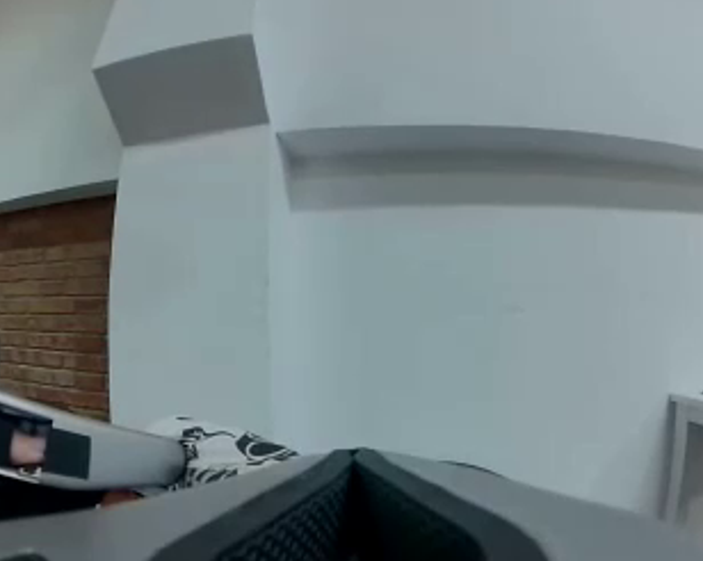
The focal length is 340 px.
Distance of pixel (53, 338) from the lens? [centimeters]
approximately 95.7 centimeters

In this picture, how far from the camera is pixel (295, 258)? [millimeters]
approximately 925 millimeters

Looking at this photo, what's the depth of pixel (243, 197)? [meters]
approximately 0.757 meters

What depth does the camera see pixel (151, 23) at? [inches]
approximately 25.8 inches

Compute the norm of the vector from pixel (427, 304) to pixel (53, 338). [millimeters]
approximately 1234 millimeters

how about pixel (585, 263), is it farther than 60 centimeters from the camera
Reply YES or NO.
YES

